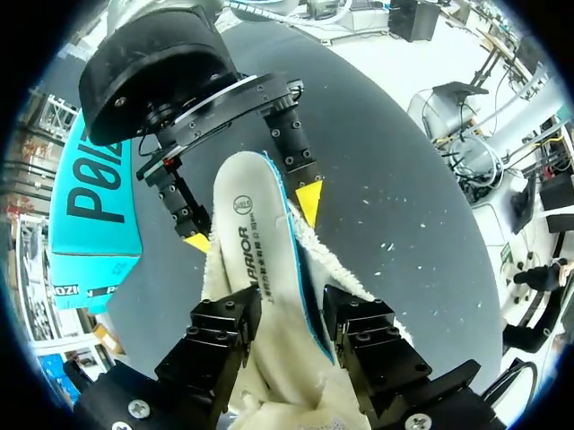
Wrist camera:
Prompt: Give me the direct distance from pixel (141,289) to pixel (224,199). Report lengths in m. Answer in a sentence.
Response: The segment joining pixel (141,289) and pixel (224,199) has a length of 0.219 meters.

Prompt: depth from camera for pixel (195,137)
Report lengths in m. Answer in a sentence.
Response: Pixel (195,137) sits 0.095 meters from the camera.

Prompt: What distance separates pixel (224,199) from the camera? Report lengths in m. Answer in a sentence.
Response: Measured from the camera, pixel (224,199) is 0.123 meters away.

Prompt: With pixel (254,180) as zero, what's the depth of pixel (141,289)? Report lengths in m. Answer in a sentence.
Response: Along the depth axis, pixel (141,289) lies beyond pixel (254,180) by 0.082 meters.

